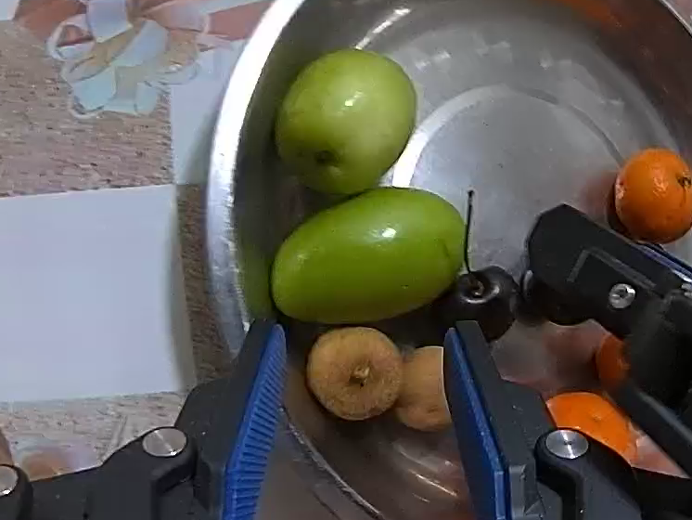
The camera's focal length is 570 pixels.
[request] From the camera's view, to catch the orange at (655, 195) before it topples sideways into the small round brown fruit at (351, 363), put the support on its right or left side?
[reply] left
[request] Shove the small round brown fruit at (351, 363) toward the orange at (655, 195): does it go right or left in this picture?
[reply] right
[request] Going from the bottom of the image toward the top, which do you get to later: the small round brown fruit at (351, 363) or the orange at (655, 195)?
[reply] the orange
